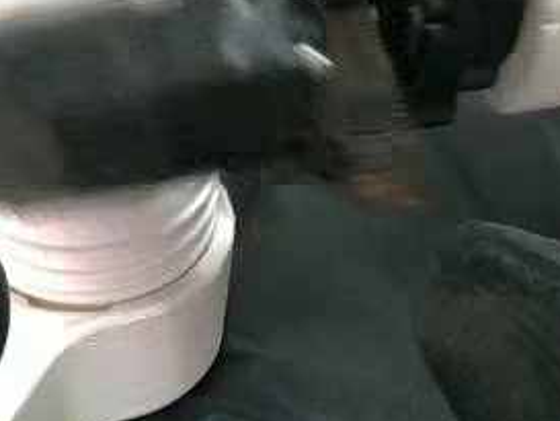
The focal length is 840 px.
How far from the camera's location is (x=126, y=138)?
99 millimetres

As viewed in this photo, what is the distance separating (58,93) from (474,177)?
20.4cm

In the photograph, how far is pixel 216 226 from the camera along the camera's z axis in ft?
0.642

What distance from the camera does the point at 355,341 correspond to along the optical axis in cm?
22.7

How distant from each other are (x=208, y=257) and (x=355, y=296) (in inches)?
2.42

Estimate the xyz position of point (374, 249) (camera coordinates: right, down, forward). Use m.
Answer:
(0.027, 0.012, 0.252)

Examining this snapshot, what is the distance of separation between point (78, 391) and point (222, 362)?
46 millimetres

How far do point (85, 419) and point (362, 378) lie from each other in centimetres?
7.2

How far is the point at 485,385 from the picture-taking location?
8.9 cm

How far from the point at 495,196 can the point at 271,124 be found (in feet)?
0.598

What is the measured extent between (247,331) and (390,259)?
0.164ft

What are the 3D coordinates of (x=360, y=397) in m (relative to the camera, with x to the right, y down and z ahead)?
(0.019, 0.047, 0.214)

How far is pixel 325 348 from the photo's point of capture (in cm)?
22.5

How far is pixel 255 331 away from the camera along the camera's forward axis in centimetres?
22.7

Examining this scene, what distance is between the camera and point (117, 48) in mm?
100

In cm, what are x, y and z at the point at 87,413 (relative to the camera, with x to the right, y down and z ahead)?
(-4.5, 4.8, 19.0)

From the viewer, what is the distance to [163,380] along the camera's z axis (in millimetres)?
195

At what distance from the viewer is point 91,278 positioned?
17.5 cm
